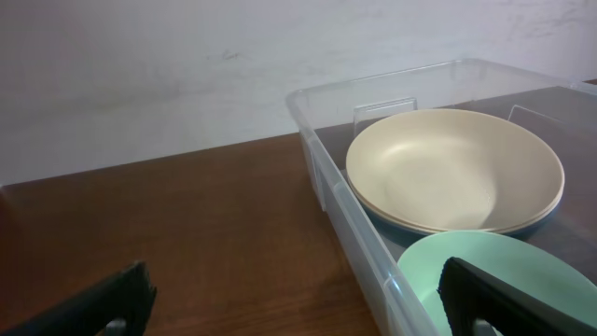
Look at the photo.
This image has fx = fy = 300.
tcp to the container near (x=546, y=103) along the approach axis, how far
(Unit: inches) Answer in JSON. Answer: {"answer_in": 10.0}
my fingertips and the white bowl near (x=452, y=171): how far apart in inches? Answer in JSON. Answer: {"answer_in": 13.1}
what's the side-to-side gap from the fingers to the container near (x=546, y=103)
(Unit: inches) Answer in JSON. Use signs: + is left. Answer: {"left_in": -10.6}
